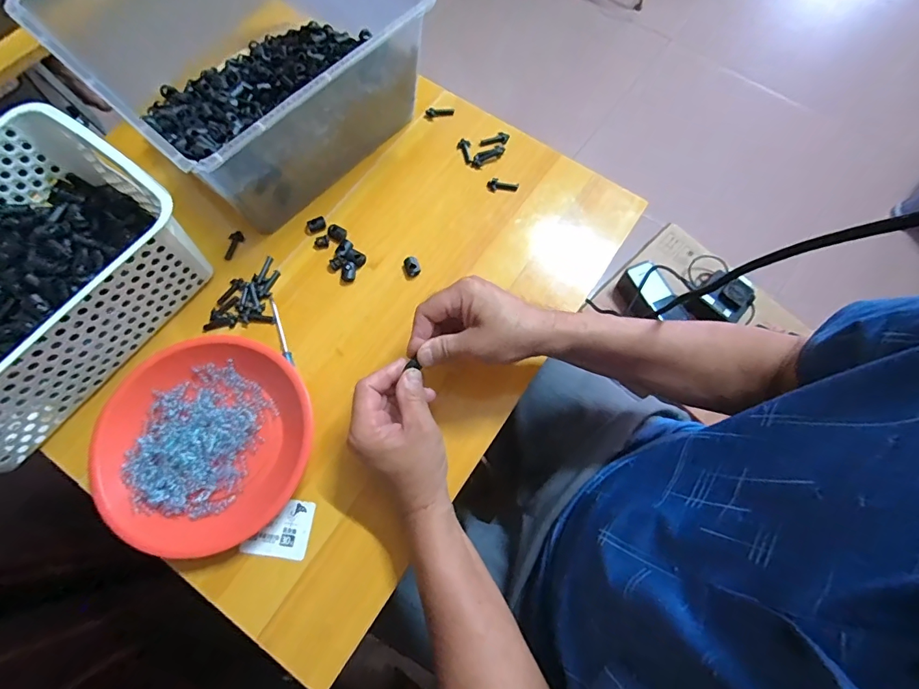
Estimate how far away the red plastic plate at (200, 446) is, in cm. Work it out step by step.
Edge pixels: (90, 443), (312, 443)
Physical span: about 20.8 cm
Apparent span = 312 - 90 = 222 px
Focal length: about 440 px
Distance = focal length * physical span / apparent span = 440 * 20.8 / 222 = 41.2 cm
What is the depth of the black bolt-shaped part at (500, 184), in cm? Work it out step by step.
Edge pixels: (486, 184), (518, 188)
Physical span: about 3.8 cm
Apparent span = sqrt((518 - 486)^2 + (188 - 184)^2) = 32 px
Distance = focal length * physical span / apparent span = 440 * 3.8 / 32 = 52.2 cm
